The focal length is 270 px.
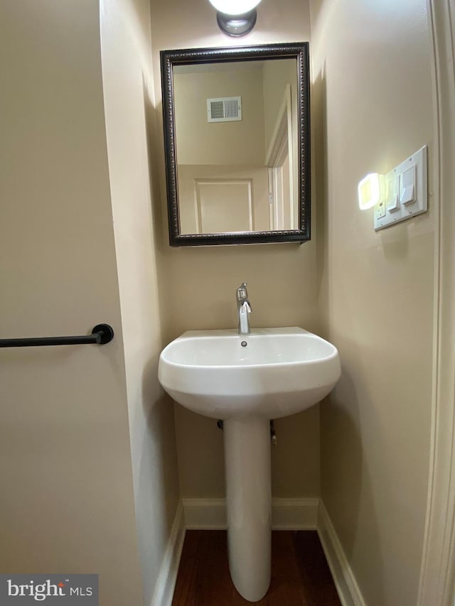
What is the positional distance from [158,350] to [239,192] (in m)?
0.70

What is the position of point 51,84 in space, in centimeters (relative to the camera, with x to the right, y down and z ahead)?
(-44, -54, 66)

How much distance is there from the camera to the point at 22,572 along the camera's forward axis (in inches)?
30.5

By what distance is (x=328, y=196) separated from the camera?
3.21 feet

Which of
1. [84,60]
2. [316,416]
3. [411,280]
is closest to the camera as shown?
[411,280]

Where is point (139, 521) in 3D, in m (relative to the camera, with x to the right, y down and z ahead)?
(-0.25, 0.61, 0.75)

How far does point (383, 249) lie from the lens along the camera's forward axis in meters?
0.63

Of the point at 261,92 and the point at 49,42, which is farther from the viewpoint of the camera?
the point at 261,92

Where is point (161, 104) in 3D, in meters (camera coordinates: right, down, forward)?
(-0.26, -0.79, 1.06)

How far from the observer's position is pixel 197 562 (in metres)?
1.04

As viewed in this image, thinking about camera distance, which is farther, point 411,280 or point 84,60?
point 84,60

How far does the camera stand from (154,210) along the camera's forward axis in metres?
1.05

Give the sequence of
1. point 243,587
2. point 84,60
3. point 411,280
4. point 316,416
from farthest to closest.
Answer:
1. point 316,416
2. point 243,587
3. point 84,60
4. point 411,280

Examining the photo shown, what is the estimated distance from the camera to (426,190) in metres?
0.47

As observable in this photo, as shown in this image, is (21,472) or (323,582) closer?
(21,472)

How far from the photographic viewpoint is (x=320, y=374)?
2.22 ft

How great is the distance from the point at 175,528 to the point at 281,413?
782 millimetres

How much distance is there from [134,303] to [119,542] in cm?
67

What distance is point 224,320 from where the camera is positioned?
3.73 ft

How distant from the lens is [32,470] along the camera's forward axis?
0.75m

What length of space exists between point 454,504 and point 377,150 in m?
0.73

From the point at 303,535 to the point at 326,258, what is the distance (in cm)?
118

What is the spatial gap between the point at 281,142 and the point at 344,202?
1.35ft
